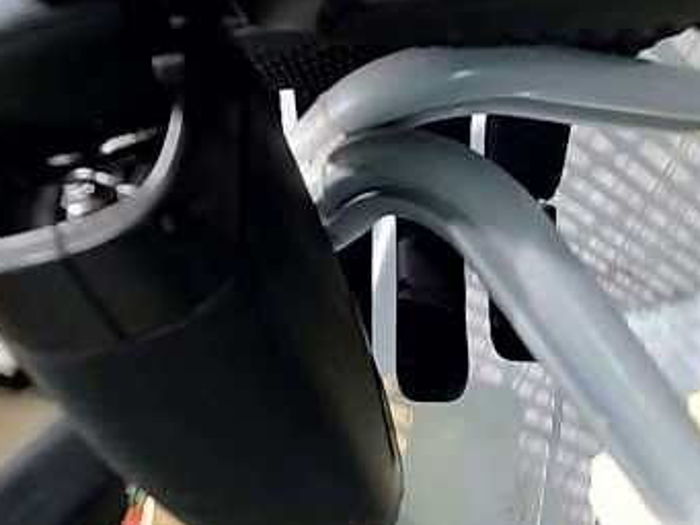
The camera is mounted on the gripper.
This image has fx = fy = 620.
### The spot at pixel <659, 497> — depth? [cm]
9.8 centimetres

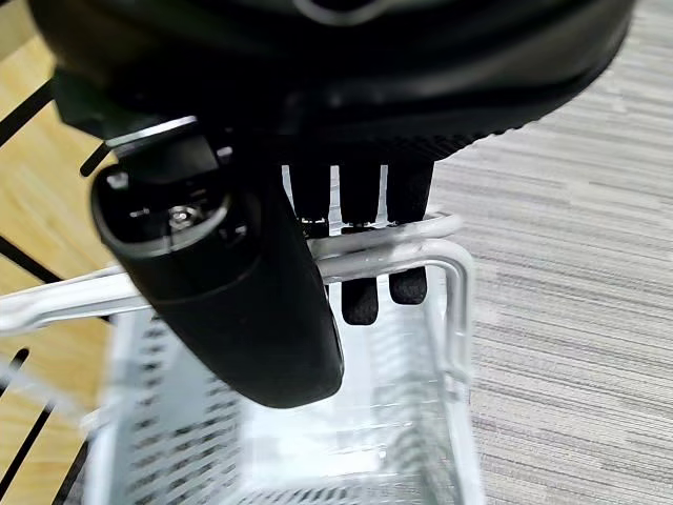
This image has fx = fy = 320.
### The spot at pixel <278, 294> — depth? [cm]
6.7 centimetres

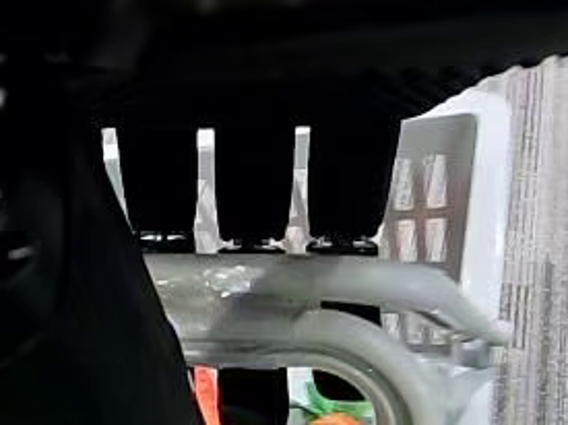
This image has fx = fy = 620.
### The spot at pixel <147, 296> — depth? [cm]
6.6 centimetres

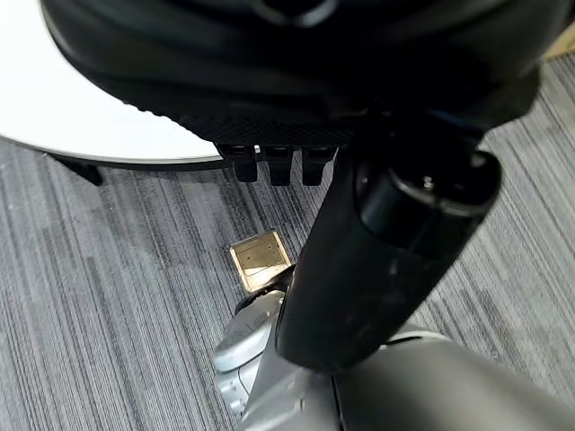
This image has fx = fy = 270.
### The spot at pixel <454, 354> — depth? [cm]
9.0 centimetres

